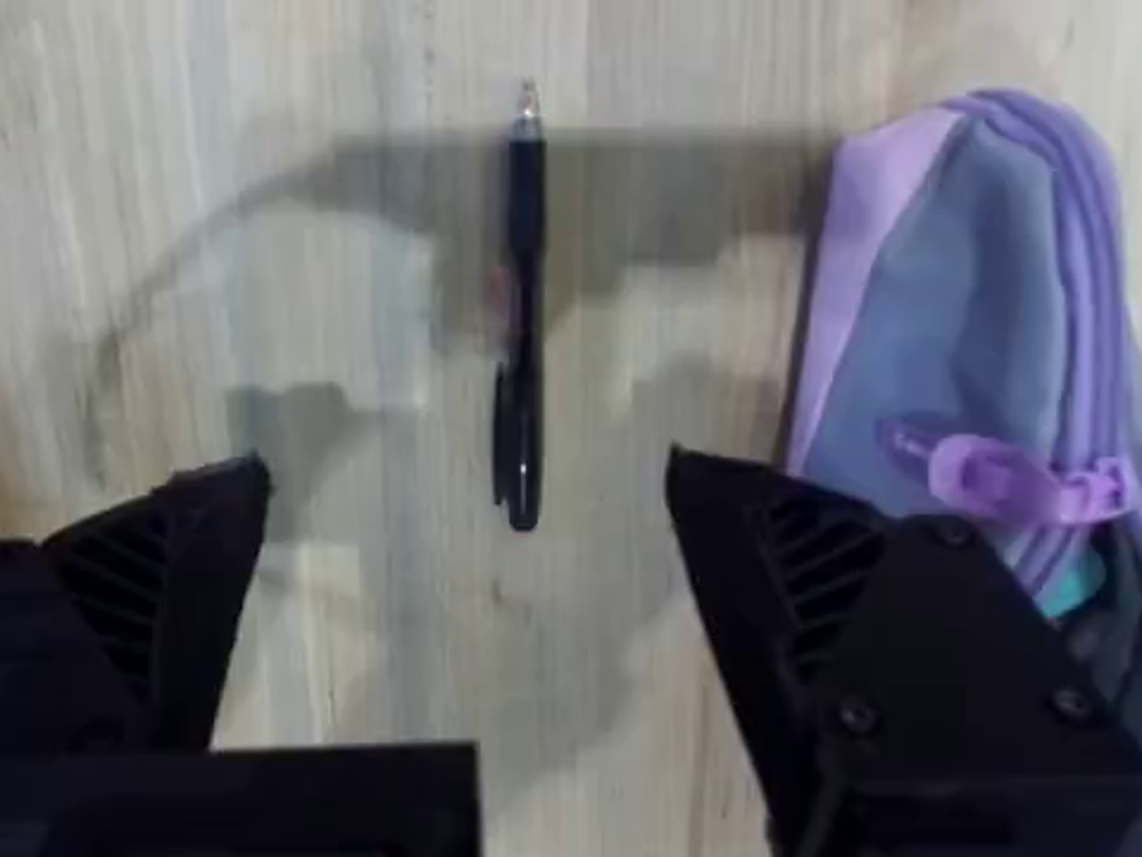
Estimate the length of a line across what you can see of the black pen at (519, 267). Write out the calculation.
Real span ≈ 14.0 cm
Edge pixels: (516, 529), (521, 94)
Span in pixels = √((521 − 516)² + (529 − 94)²) = 435 px
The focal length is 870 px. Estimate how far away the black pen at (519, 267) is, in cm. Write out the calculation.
Distance = focal length × real span / span in pixels = 870 × 14.0 / 435 = 28.0 cm
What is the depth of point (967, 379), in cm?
21.6
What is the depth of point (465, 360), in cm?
28.9
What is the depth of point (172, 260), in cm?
28.4
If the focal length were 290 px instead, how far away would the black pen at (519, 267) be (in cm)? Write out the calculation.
Distance = focal length × real span / span in pixels = 290 × 14.0 / 435 = 9.3 cm
